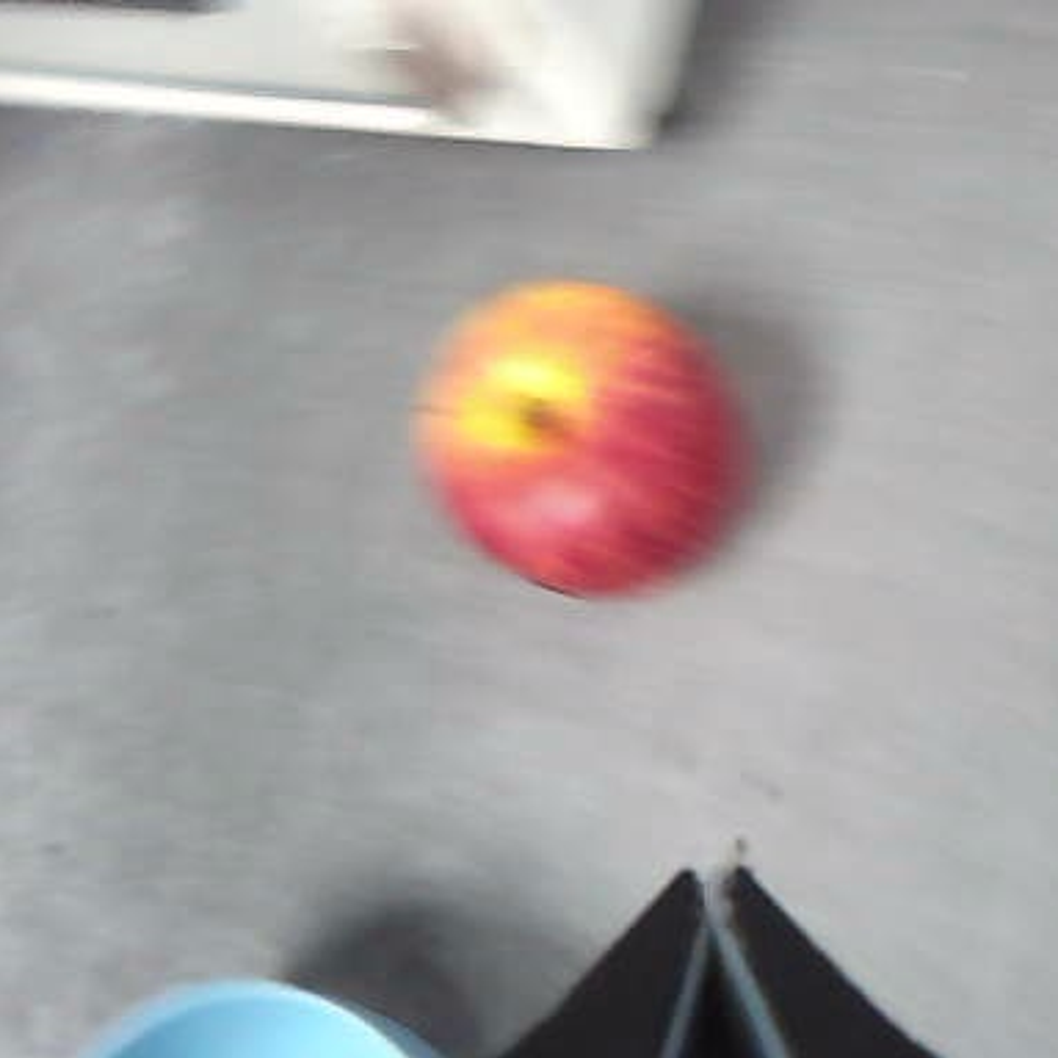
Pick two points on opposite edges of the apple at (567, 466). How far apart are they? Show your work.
True span ≈ 7.1 cm
Endpoints: (506, 568), (661, 310)
Span in the image = √((661 − 506)² + (568 − 310)²) = 301 px
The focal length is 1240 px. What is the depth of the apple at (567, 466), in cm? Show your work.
Distance from the camera = focal length × true span / span in the image = 1240 × 7.1 / 301 = 29.2 cm
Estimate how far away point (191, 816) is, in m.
0.364
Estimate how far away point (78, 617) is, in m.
0.388
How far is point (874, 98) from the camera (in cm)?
34.7
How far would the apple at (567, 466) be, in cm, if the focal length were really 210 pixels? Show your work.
Distance from the camera = focal length × true span / span in the image = 210 × 7.1 / 301 = 5.0 cm
